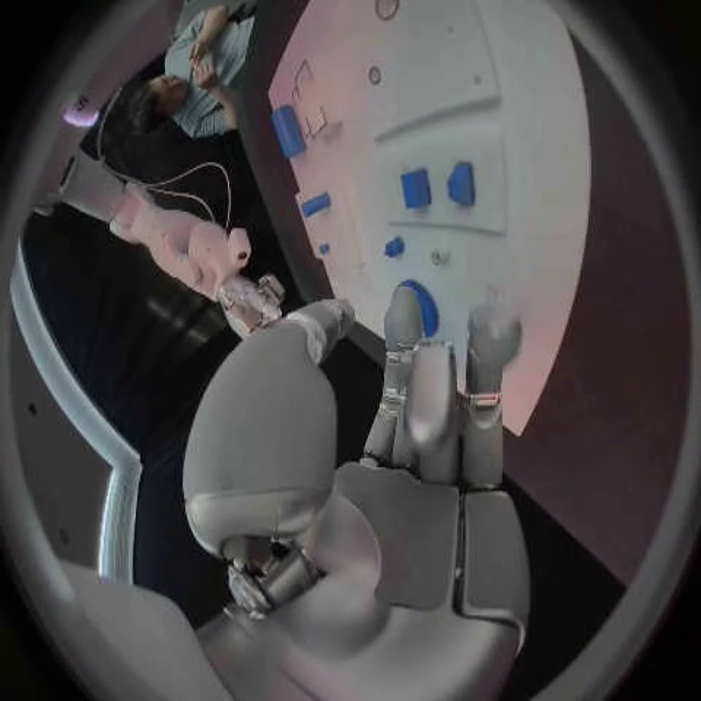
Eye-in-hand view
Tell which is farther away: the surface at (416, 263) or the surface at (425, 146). The surface at (416, 263), by depth.
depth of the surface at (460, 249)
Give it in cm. I'd say 13.7 cm.
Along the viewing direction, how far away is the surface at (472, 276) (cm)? It's about 14.0 cm away.
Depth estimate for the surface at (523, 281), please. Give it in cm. About 10.5 cm from the camera.
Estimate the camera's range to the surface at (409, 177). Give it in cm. Around 11.5 cm.
